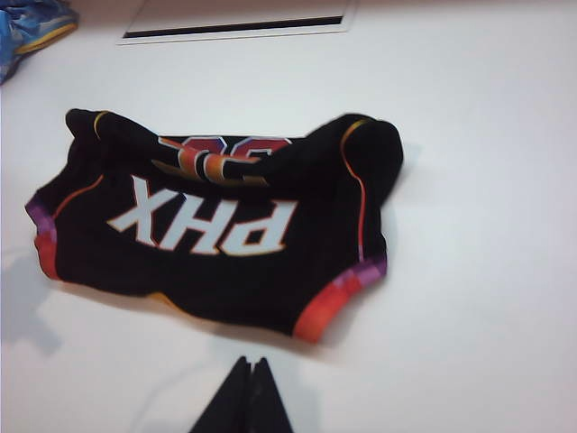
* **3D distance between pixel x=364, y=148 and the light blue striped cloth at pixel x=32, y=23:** 71.3 centimeters
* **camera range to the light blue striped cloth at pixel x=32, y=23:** 73.9 centimeters
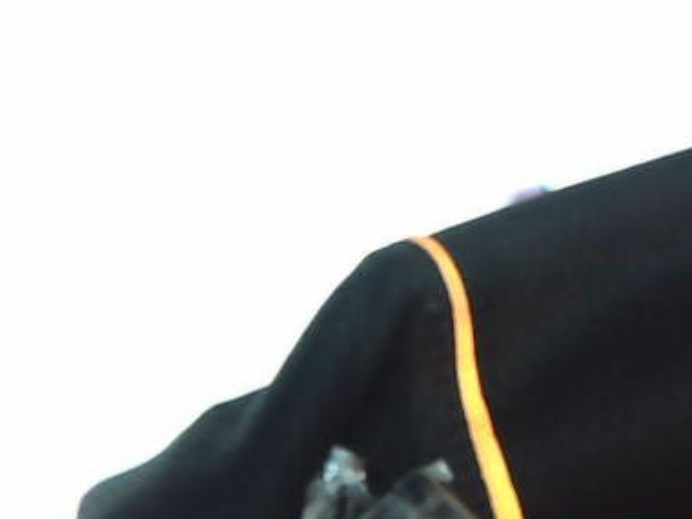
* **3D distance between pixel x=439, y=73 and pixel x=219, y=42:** 7.9 centimeters
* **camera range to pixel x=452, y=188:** 28.1 centimeters
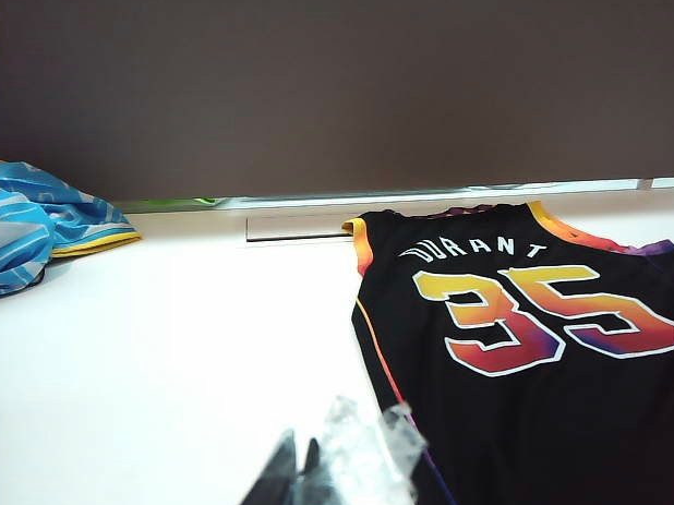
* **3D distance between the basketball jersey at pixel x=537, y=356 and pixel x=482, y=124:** 45.4 centimeters
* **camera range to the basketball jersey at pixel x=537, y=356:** 40.1 centimeters
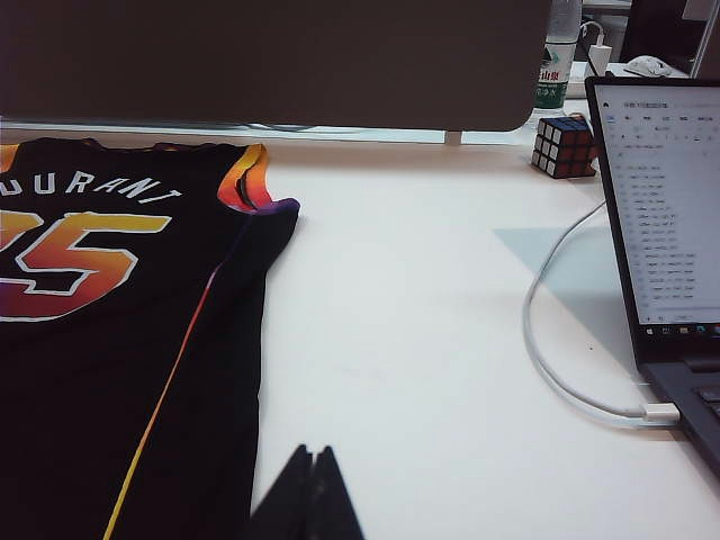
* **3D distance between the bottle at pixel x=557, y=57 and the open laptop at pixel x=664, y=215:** 49.0 centimeters
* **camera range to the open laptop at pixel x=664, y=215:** 33.7 centimeters
